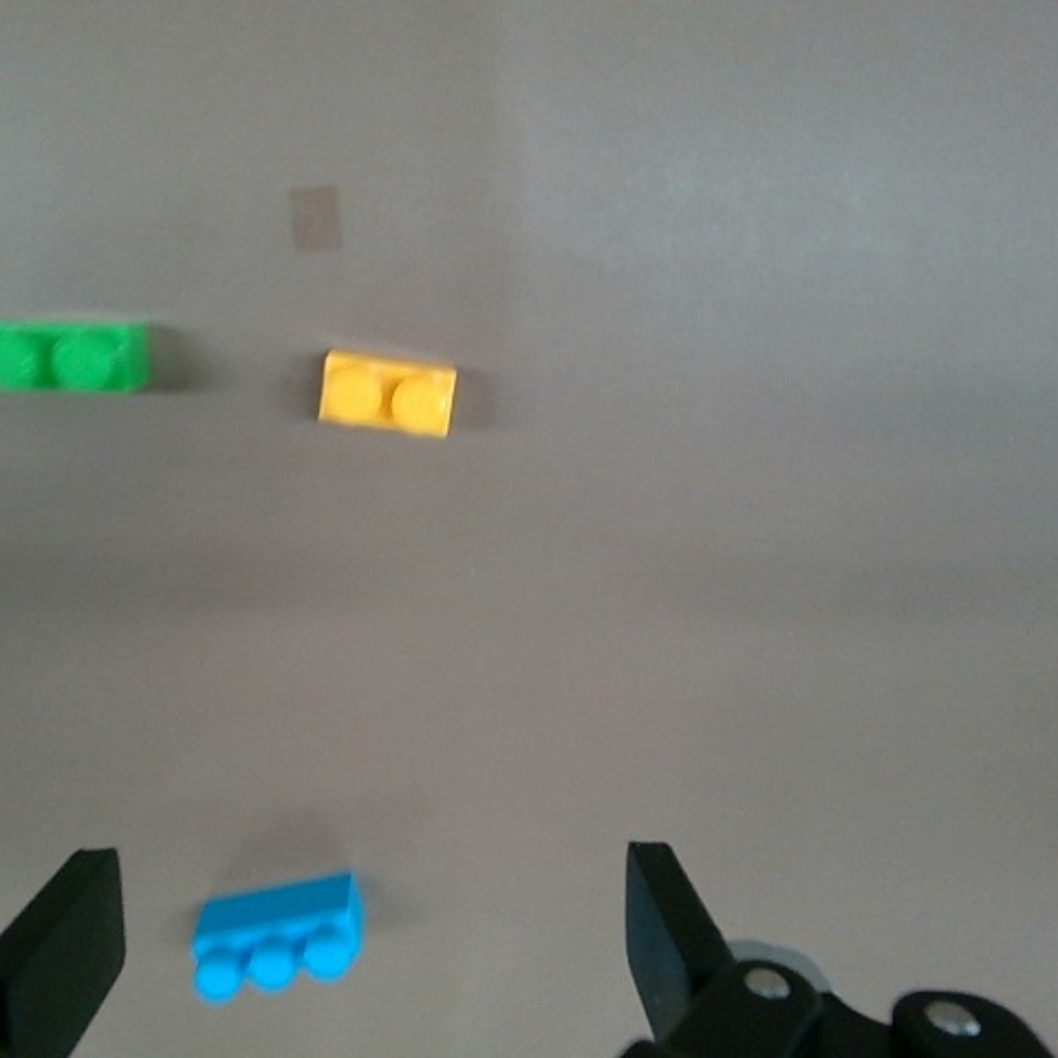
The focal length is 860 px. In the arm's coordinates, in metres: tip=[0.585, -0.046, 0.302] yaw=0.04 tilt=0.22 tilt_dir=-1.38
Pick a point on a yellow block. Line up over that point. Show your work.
Yellow block: at (369, 391)
Where the gripper would land: (391, 483)
Error right in the picture ≈ -0.008 m
Error up in the picture ≈ 0.055 m
Picture right, in the arm's axes = (cos(yaw), sin(yaw)) = (cos(0.04), sin(0.04)) = (0.999, 0.040)
Picture up, in the arm's axes = (-sin(yaw), cos(yaw)) = (-0.040, 0.999)
Move = error right × picture right + error up × picture up = -0.008 × (0.999, 0.040) + 0.055 × (-0.040, 0.999) = (-0.010, 0.055) m
Target = tip + move = (0.585, -0.046) + (-0.010, 0.055) = (0.575, 0.009) m
Distance to move = √((-0.010)² + 0.055²) = 0.056 m
Lined up to begin with (within 0.02 m)? 0.056 ≥ 0.02, so no
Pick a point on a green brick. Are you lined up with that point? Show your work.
Green brick: at (80, 358)
Where the gripper would land: (391, 483)
Error right in the picture ≈ -0.137 m
Error up in the picture ≈ 0.075 m
Picture right, in the arm's axes = (cos(yaw), sin(yaw)) = (cos(0.04), sin(0.04)) = (0.999, 0.040)
Picture up, in the arm's axes = (-sin(yaw), cos(yaw)) = (-0.040, 0.999)
Move = error right × picture right + error up × picture up = -0.137 × (0.999, 0.040) + 0.075 × (-0.040, 0.999) = (-0.140, 0.069) m
Target = tip + move = (0.585, -0.046) + (-0.140, 0.069) = (0.445, 0.023) m
Distance to move = √((-0.140)² + 0.069²) = 0.156 m
Lined up (within 0.02 m)? 0.156 ≥ 0.02, so no
